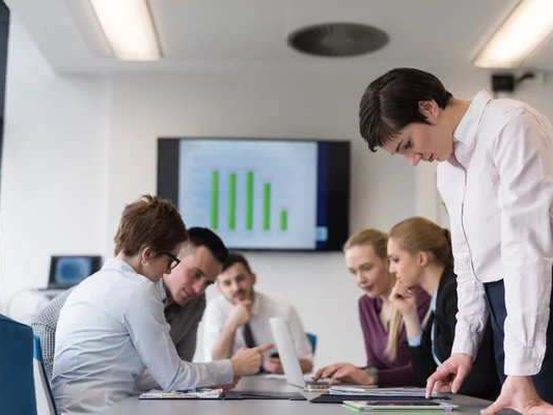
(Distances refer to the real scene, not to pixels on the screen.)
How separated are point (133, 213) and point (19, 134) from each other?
3085mm

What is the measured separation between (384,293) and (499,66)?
2.23m

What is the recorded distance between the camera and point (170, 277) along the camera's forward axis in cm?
313

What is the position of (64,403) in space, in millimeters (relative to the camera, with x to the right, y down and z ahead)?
(-616, 569, 2205)

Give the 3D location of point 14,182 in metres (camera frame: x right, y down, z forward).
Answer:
(-1.80, -0.17, 5.20)

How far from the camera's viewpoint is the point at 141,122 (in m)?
5.17

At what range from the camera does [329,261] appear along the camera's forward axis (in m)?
5.15

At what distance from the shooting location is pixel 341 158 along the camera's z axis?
5.08m

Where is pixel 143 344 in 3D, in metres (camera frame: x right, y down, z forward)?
(-0.39, 0.41, 2.25)

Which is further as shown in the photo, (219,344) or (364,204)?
(364,204)

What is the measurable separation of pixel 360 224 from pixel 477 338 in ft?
11.1

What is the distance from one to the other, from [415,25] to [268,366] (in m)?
2.12

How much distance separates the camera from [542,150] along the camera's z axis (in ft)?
4.84

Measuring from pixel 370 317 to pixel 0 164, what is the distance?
2975 mm

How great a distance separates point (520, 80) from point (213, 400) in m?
3.86

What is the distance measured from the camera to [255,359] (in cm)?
260

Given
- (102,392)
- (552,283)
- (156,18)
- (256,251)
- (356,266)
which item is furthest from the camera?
(256,251)

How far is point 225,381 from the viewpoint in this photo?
2.49m

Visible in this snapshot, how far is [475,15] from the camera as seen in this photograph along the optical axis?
164 inches

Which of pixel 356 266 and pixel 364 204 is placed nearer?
pixel 356 266

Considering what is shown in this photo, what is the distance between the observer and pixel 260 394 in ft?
7.55

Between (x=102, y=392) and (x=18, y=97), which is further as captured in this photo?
(x=18, y=97)

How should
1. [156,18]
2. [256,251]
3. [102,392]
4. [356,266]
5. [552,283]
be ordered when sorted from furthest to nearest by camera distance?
[256,251]
[156,18]
[356,266]
[102,392]
[552,283]
